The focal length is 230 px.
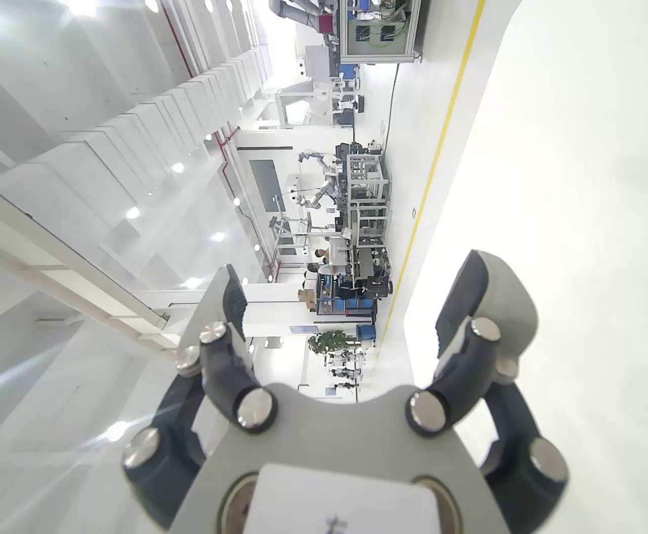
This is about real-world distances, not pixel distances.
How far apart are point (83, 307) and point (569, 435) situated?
17.239 feet

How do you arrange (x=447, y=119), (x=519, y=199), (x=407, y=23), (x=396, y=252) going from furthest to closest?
(x=396, y=252)
(x=407, y=23)
(x=447, y=119)
(x=519, y=199)

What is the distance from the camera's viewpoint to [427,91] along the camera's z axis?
245.4 cm

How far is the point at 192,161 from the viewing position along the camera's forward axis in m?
4.82

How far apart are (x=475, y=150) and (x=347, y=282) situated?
458.0 cm

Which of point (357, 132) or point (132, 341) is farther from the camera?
point (357, 132)

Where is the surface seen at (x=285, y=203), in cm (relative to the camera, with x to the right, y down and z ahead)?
(-174.3, -140.3, 679.9)

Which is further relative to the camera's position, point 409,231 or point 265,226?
point 265,226

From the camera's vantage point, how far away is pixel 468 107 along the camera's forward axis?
169.7 centimetres

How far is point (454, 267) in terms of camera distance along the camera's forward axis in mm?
530

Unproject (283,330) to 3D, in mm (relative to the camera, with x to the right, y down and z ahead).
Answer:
(-1497, 2030, 5626)

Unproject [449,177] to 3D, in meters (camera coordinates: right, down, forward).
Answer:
(0.939, -0.642, 1.991)

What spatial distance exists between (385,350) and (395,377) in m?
0.79

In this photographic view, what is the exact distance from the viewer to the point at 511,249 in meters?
0.35

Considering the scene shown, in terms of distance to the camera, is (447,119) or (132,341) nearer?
(447,119)

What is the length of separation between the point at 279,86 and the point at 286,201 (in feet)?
10.29

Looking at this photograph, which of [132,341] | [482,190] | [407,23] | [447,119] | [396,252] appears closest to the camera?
[482,190]

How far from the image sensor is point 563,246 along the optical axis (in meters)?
0.27

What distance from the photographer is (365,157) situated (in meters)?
4.44

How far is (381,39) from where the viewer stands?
2456mm

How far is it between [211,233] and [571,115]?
6202mm

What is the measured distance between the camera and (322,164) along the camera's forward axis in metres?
4.52

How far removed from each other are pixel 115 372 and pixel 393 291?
5137mm
